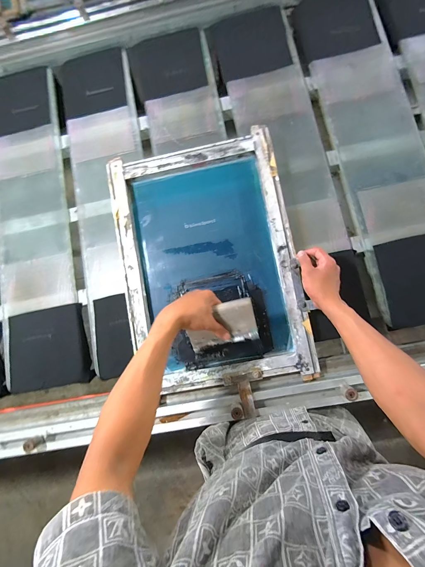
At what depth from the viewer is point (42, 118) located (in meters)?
0.700

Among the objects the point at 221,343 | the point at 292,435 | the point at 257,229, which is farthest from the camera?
the point at 257,229

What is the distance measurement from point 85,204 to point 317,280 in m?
0.595

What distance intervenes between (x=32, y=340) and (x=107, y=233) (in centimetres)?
31.8

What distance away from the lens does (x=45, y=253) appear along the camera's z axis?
0.647 m

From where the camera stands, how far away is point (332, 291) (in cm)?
46.3

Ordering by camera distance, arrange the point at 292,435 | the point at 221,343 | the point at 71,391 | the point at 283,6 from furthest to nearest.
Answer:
the point at 71,391 > the point at 283,6 > the point at 221,343 > the point at 292,435

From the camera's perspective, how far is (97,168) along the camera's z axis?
664 mm

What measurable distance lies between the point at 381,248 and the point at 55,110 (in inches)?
36.96

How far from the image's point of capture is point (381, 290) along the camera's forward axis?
0.560 metres

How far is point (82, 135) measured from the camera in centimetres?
66.1

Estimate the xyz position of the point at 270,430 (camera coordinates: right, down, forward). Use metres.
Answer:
(0.098, 0.248, 0.427)

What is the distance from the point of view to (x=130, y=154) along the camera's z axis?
66.2 centimetres

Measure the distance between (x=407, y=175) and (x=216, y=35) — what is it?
2.083 feet

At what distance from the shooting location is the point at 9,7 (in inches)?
50.14

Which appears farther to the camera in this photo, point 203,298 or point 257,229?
point 257,229

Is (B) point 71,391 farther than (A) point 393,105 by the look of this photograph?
Yes

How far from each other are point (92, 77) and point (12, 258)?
54.0 centimetres

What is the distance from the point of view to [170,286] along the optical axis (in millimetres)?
596

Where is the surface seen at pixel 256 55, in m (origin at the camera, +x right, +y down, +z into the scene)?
(0.120, -0.618, 0.686)

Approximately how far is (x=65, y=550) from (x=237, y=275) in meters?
0.478

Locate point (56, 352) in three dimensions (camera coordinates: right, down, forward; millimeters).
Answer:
(-376, 167, 609)
